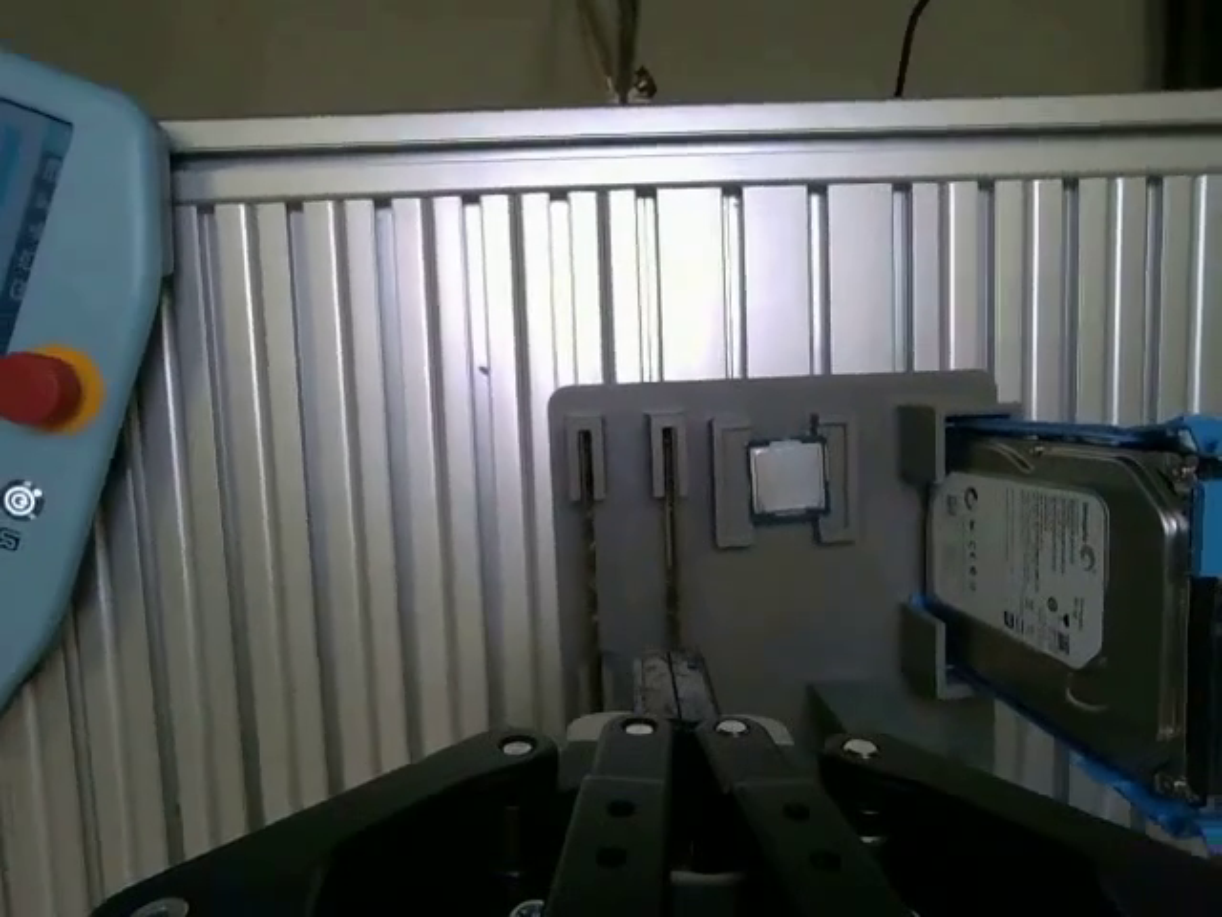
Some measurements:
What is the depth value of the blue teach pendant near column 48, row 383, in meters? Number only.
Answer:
0.293
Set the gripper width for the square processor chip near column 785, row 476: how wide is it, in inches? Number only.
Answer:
1.3
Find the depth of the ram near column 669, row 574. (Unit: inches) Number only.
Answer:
13.6
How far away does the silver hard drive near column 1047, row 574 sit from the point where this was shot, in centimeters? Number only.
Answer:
25.8
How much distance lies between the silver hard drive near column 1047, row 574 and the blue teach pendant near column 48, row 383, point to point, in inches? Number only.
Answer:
14.9
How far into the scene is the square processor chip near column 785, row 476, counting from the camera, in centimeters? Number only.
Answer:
33.5
